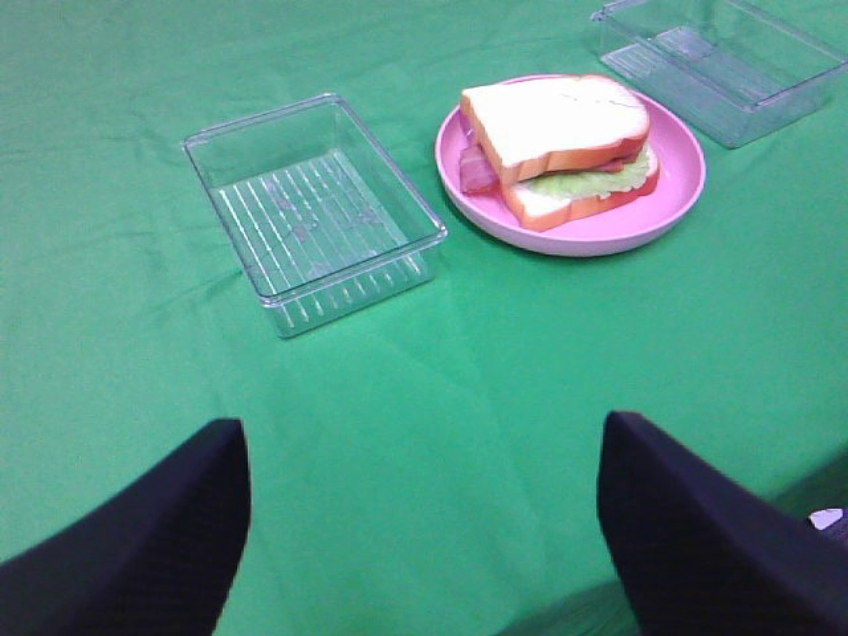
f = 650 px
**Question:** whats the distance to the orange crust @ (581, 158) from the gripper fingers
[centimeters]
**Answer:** That's about 40.8 cm.

